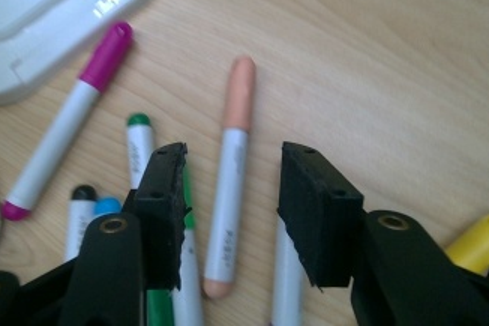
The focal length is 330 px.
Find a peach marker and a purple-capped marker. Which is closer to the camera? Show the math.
Peach marker: at (224, 230), depth ≈ 17.3 cm
Purple-capped marker: at (93, 81), depth ≈ 19.8 cm
Comparison: 17.3 < 19.8
Closer to the camera: peach marker
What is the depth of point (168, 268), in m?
0.08
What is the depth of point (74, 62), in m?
0.22
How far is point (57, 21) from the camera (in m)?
0.22
